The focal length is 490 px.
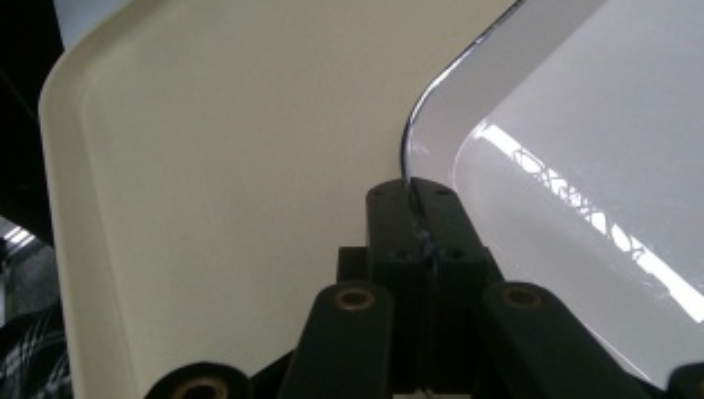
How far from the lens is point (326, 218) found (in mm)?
143

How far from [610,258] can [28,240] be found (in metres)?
1.541

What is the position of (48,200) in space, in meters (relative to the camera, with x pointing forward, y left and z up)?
(0.386, 0.237, -0.001)

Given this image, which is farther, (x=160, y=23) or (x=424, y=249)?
(x=160, y=23)

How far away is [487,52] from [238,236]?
0.301ft

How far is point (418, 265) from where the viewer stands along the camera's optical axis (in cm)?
7.8

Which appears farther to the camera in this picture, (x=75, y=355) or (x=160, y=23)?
(x=160, y=23)

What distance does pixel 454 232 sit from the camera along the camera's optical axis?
0.278 feet

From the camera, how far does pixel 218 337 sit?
14.0 centimetres

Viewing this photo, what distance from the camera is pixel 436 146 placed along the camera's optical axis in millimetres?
123

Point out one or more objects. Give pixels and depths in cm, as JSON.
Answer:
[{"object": "dish", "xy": [680, 149], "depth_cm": 10.9}]

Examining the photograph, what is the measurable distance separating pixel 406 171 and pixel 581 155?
4.3 cm

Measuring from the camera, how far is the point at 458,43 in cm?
15.0

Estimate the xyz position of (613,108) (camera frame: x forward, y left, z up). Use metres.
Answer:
(0.120, -0.066, 0.023)

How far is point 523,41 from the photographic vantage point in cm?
13.2

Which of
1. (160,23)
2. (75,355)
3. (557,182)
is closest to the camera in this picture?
(557,182)

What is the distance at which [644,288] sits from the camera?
0.100m

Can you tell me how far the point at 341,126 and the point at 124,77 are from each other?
120mm
